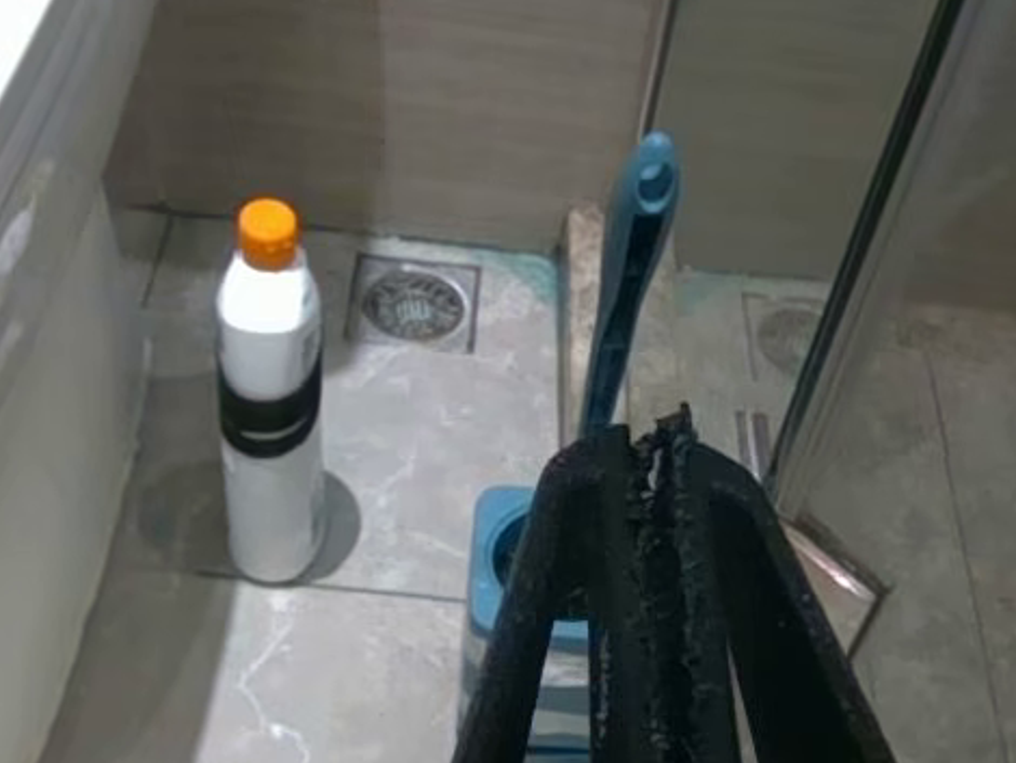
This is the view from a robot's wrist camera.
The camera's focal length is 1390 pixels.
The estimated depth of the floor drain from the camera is 987 millimeters.
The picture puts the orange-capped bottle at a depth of 724 millimeters.
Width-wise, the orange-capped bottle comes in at 54 millimeters.
